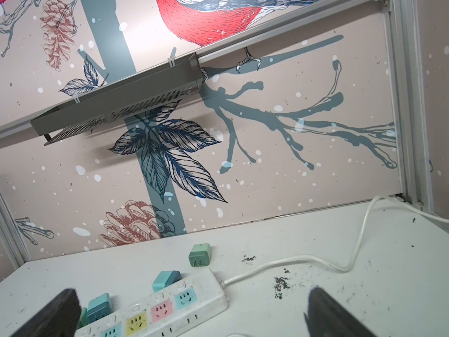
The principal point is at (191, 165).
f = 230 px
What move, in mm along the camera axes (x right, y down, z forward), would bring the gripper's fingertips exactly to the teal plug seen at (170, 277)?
-44, 153, 362
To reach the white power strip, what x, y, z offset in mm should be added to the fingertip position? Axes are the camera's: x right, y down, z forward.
-50, 171, 270
